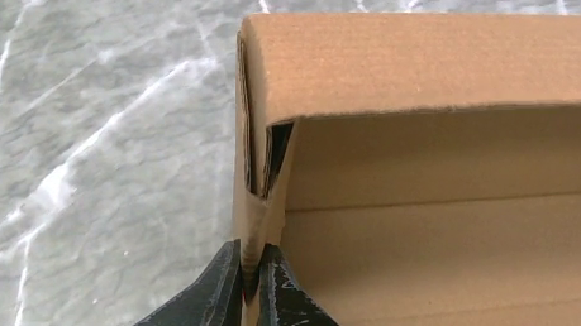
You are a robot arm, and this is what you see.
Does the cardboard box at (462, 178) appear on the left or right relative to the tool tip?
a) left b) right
b) right
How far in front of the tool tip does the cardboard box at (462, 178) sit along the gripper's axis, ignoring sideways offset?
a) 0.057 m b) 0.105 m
a) 0.057 m
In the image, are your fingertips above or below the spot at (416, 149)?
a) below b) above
a) below
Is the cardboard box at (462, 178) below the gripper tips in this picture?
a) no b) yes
a) no
